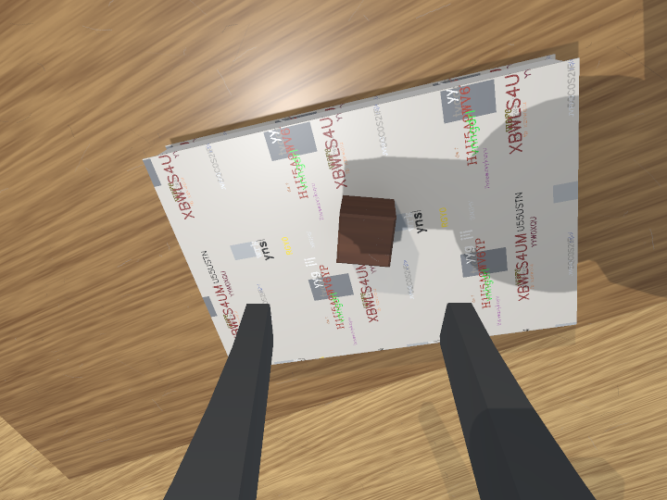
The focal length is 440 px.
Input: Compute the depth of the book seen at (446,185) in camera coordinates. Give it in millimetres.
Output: Roughly 204 millimetres from the viewpoint.
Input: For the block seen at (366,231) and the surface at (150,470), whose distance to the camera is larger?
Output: My answer is the surface at (150,470).
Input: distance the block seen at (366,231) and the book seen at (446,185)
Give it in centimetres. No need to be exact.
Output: I get 5 centimetres.
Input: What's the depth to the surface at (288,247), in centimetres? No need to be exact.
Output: It's about 23 centimetres away.
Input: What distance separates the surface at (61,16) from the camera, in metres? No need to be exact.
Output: I'd estimate 0.21 metres.
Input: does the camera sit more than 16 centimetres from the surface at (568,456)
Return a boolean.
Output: True
